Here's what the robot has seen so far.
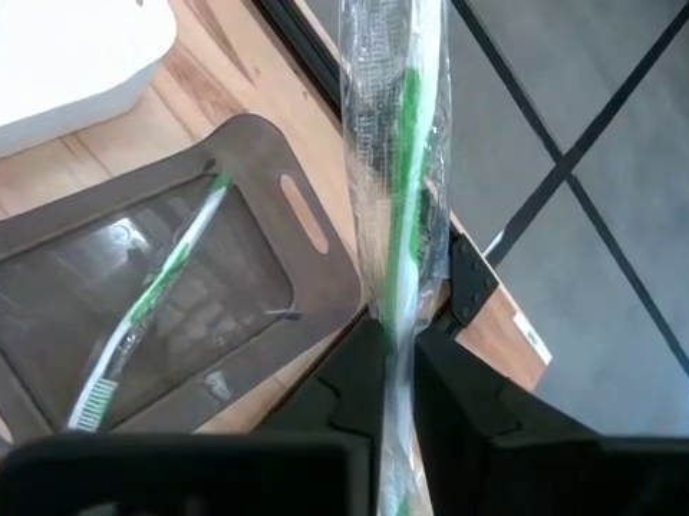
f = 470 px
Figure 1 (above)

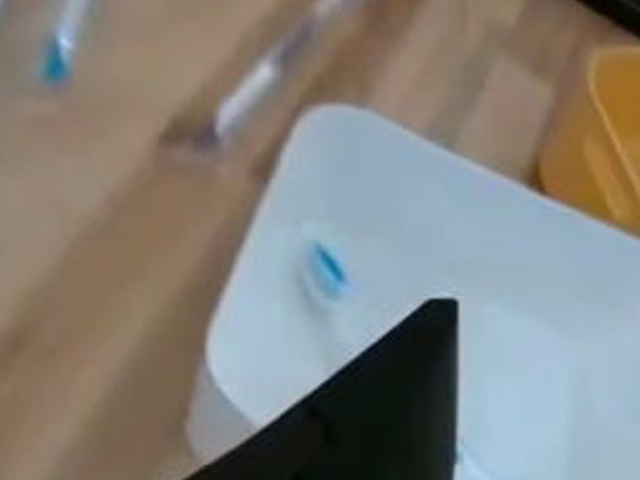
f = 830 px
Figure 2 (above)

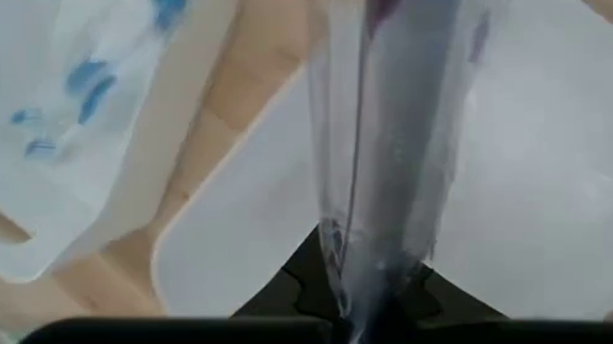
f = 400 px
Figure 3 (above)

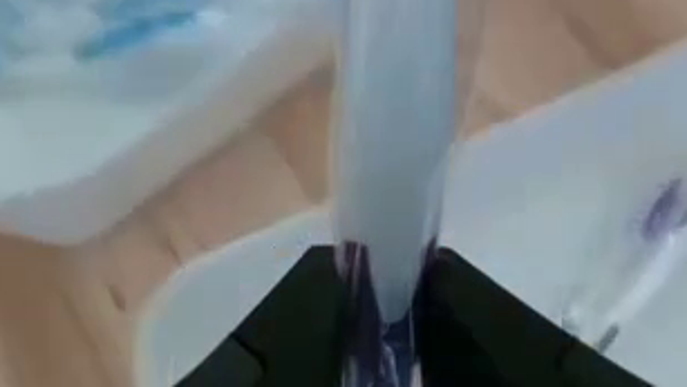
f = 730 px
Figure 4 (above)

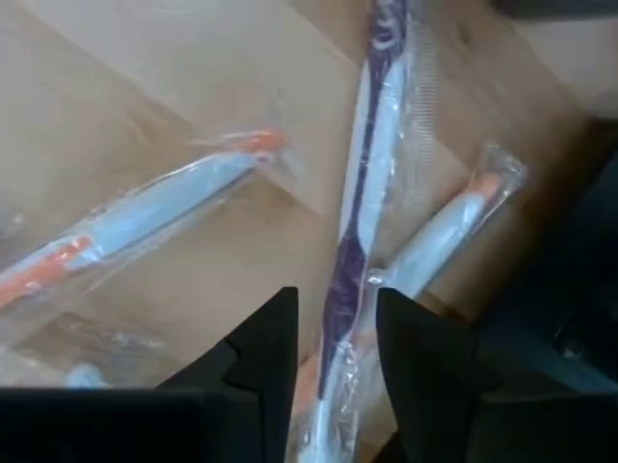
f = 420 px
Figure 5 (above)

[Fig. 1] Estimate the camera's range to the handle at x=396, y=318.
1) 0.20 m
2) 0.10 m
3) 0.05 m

2) 0.10 m

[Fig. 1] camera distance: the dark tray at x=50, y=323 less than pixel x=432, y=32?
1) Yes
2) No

2) No

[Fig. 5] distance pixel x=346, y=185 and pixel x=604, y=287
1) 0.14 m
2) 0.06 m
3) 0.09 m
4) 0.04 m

3) 0.09 m

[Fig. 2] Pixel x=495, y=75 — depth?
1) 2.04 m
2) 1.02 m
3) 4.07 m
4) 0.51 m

4) 0.51 m

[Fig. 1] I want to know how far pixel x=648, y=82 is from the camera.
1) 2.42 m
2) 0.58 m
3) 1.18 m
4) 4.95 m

1) 2.42 m

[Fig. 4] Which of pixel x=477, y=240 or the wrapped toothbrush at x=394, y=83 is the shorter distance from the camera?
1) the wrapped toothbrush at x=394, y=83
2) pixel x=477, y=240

1) the wrapped toothbrush at x=394, y=83

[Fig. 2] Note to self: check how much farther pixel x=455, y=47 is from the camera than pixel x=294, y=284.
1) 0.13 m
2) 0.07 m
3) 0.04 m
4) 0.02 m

1) 0.13 m

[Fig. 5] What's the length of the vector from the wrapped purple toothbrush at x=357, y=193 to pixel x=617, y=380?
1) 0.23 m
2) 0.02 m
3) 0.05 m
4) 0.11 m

4) 0.11 m

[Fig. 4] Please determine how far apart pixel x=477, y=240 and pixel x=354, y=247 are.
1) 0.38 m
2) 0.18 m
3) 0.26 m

2) 0.18 m

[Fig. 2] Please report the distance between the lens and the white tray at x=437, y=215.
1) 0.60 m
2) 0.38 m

2) 0.38 m

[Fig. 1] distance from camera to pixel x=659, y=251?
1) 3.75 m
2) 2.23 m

2) 2.23 m

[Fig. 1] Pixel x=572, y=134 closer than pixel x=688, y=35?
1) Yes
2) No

1) Yes

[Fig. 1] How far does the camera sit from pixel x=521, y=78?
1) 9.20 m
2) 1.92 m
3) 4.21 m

2) 1.92 m

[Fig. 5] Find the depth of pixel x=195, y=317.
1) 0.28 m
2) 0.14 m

2) 0.14 m

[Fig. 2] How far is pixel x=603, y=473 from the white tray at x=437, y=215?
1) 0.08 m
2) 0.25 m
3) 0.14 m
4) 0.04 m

3) 0.14 m

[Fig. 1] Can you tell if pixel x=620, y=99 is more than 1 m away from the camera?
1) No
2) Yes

2) Yes

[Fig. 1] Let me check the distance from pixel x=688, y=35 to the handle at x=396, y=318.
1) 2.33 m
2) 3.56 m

2) 3.56 m

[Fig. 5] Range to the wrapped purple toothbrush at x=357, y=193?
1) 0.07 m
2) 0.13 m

2) 0.13 m

